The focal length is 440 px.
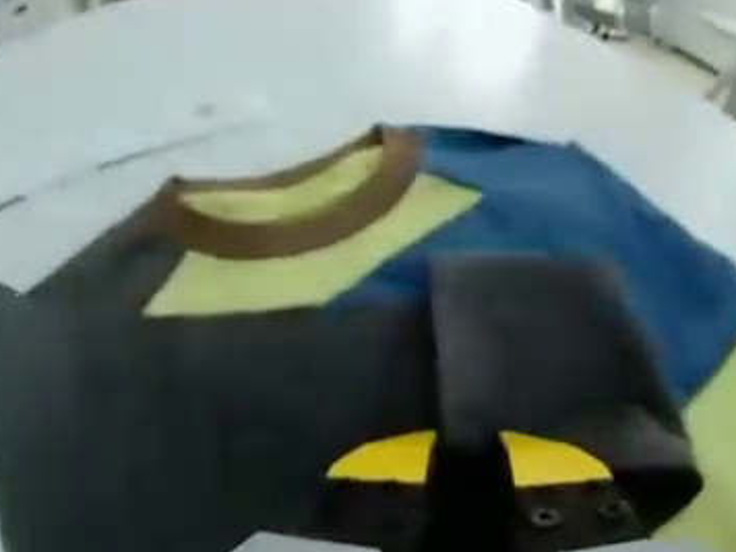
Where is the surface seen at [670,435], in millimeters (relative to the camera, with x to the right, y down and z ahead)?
(86, 49, 100)

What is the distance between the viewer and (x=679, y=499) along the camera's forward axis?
95 millimetres

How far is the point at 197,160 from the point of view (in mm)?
221

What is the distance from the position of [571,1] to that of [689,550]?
135.82 inches

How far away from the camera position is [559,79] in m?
0.324

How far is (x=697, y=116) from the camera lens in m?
0.309

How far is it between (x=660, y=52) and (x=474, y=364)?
4583 millimetres

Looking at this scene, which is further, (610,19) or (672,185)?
(610,19)

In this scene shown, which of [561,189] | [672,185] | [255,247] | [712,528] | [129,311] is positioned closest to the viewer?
[712,528]

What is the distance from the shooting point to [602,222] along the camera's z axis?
0.183m

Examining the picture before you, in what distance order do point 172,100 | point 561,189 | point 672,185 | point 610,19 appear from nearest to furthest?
point 561,189 < point 672,185 < point 172,100 < point 610,19

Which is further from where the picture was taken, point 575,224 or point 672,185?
point 672,185

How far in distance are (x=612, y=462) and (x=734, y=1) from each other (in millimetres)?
4652

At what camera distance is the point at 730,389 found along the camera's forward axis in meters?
0.122

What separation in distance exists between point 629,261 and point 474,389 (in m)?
0.099

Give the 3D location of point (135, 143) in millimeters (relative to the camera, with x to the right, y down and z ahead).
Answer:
(-146, -75, 233)

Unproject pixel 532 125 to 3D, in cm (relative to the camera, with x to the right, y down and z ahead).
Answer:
(10.4, -9.8, 25.8)

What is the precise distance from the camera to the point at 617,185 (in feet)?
0.670

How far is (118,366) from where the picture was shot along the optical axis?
13.2 cm

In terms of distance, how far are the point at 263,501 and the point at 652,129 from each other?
1.134 ft

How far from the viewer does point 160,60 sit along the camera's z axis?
33.0cm

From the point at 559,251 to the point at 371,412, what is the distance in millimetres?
104
